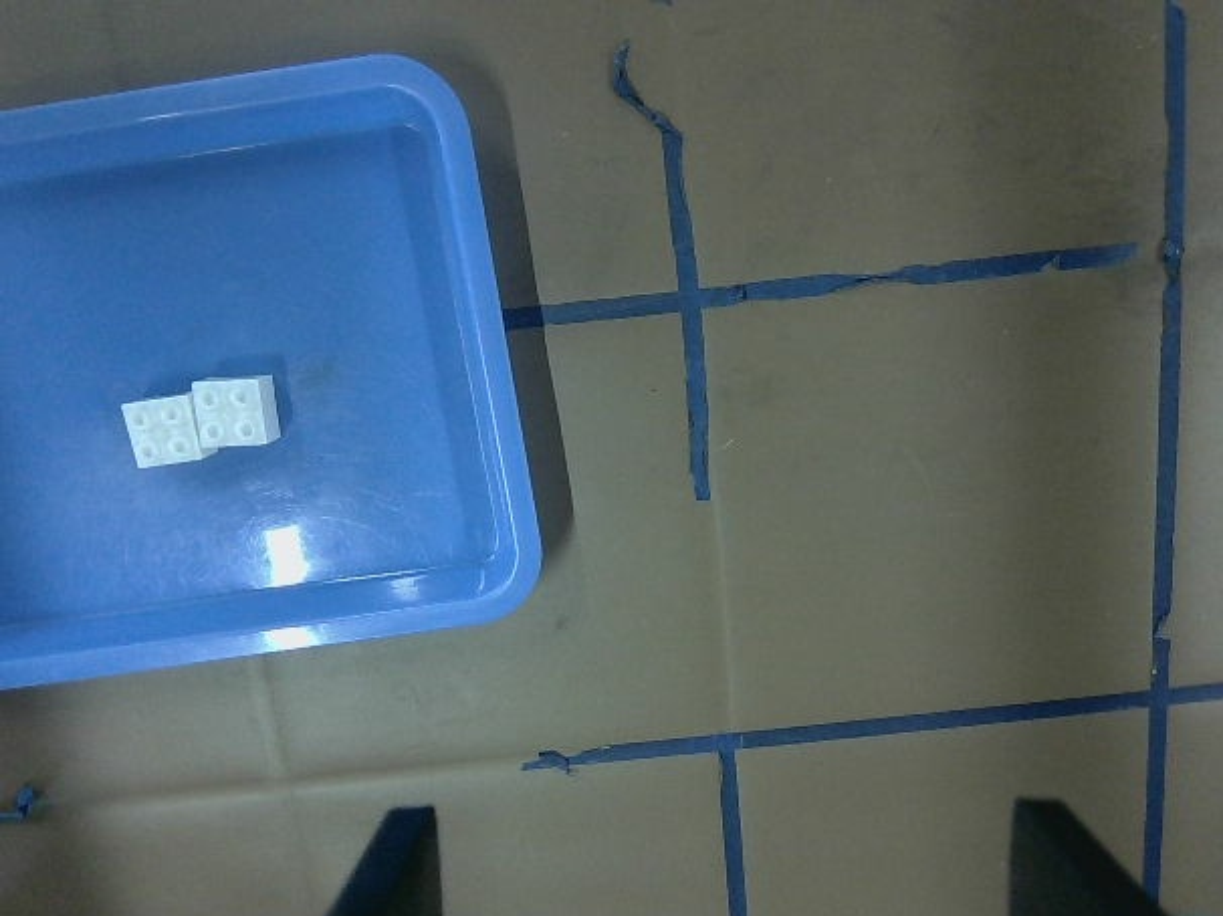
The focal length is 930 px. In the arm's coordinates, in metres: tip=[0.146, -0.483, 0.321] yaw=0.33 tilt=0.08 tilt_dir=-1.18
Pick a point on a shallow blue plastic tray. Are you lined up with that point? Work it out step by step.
Shallow blue plastic tray: pixel (279, 222)
Going straight down, the gripper lands at: (672, 489)
Offset right in the picture ≈ -0.186 m
Offset up in the picture ≈ 0.136 m
Picture right, in the arm's axes = (cos(yaw), sin(yaw)) = (cos(0.33), sin(0.33)) = (0.946, 0.324)
Picture up, in the arm's axes = (-sin(yaw), cos(yaw)) = (-0.324, 0.946)
Move = offset right * picture right + offset up * picture up = -0.186 * (0.946, 0.324) + 0.136 * (-0.324, 0.946) = (-0.220, 0.068) m
New position = tip + move = (0.146, -0.483) + (-0.220, 0.068) = (-0.074, -0.415) m
Distance to move = sqrt((-0.220)^2 + 0.068^2) = 0.230 m
Lined up (within 0.02 m)? 0.230 >= 0.02, so no
